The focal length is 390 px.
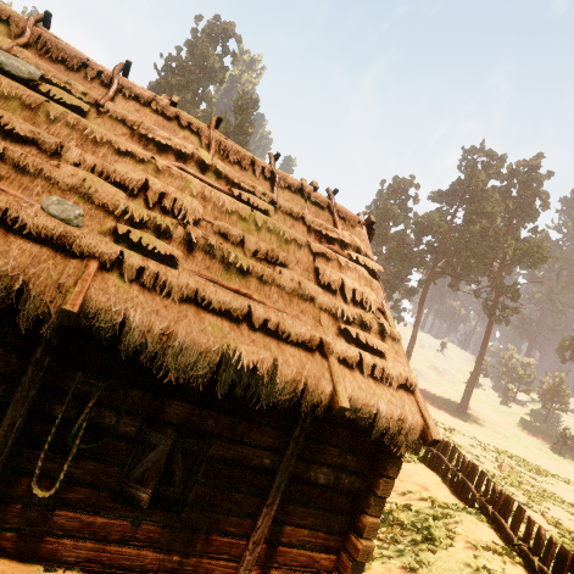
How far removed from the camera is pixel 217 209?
7.40 meters

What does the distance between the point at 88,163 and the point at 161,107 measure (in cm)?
315

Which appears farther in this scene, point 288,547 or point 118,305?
point 288,547

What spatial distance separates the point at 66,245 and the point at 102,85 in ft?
15.8

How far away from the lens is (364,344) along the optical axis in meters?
7.52

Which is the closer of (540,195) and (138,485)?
(138,485)

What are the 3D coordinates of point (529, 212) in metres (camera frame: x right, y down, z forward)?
(32.91, -10.20, 56.37)

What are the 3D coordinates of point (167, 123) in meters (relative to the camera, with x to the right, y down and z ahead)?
(-2.64, -3.59, 8.39)

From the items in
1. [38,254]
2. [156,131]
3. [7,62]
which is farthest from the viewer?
[156,131]

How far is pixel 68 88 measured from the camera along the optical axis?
686cm

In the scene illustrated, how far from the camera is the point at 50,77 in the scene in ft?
22.2

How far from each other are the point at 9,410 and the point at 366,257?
7748 mm

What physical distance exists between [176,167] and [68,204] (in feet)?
8.41

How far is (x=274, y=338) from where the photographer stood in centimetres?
625

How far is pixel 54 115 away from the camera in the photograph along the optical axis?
6.10 metres

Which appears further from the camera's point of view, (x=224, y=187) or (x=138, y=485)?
(x=224, y=187)

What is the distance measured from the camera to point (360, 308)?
8458mm

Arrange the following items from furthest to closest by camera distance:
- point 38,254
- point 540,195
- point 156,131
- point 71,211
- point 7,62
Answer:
point 540,195 → point 156,131 → point 7,62 → point 71,211 → point 38,254

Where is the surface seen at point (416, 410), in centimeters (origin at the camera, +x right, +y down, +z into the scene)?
(231, 223, 727)

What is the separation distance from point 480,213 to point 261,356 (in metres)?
59.7

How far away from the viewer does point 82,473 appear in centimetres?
502

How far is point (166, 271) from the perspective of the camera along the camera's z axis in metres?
5.45

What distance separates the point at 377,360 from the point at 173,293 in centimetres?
391
